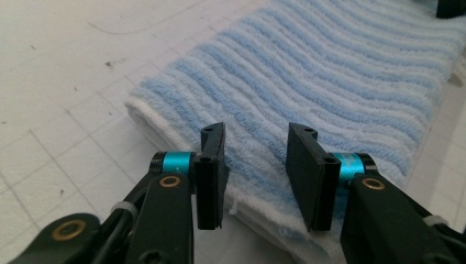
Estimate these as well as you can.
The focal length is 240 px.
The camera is 11.2 centimetres above the table.
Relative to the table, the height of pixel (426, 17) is 1.8 centimetres.
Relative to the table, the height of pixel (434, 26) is 1.8 centimetres.
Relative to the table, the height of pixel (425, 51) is 1.7 centimetres.
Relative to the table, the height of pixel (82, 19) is 0.0 centimetres.
